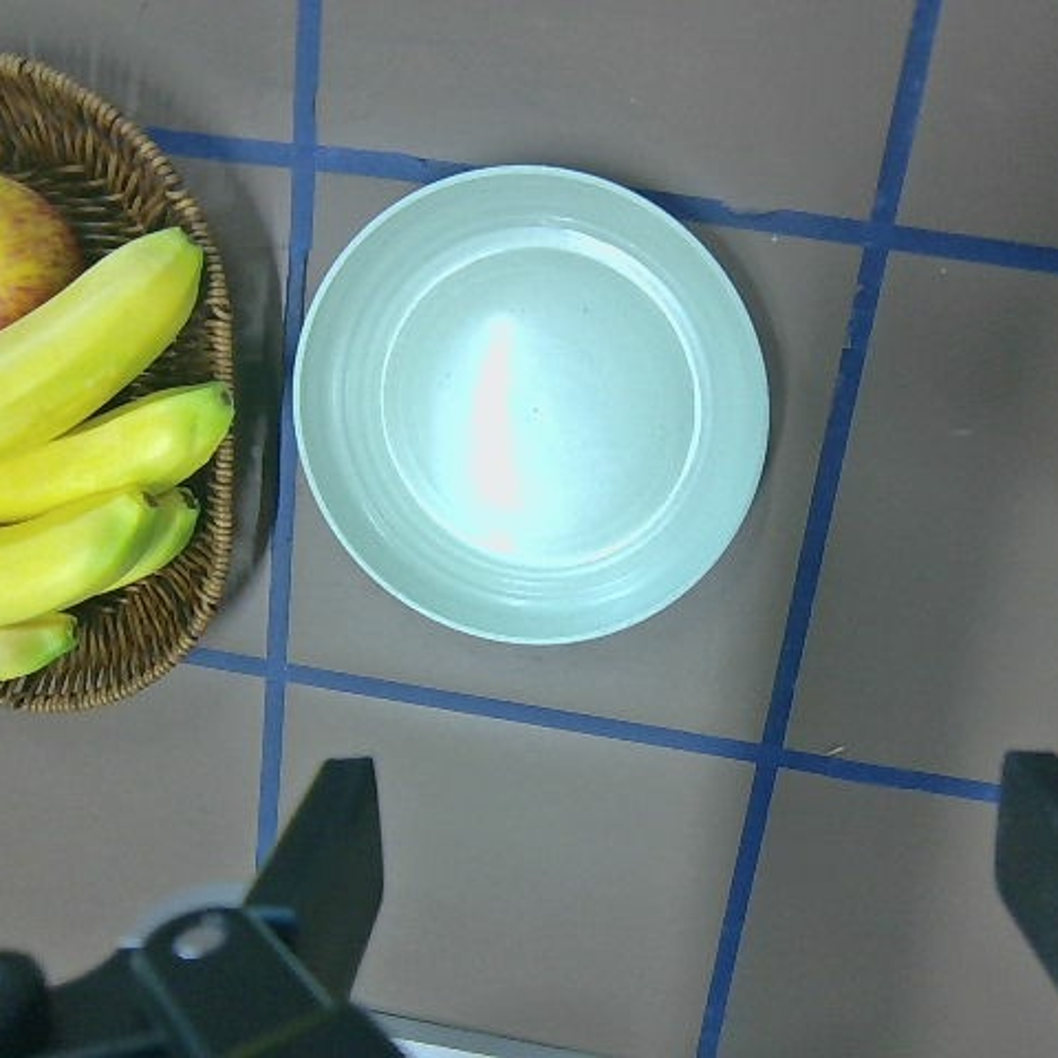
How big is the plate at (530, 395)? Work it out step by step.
Real size ≈ 19.7 cm
Edges: (531, 166), (531, 642)
Apparent size = 642 - 166 = 476 px
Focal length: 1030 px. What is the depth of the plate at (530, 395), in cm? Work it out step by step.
Depth = focal length · real size / apparent size = 1030 · 19.7 / 476 = 42.6 cm
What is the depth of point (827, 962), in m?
0.51
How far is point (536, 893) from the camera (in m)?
0.52
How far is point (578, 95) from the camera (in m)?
0.41
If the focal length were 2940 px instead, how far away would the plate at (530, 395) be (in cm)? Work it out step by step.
Depth = focal length · real size / apparent size = 2940 · 19.7 / 476 = 121.7 cm
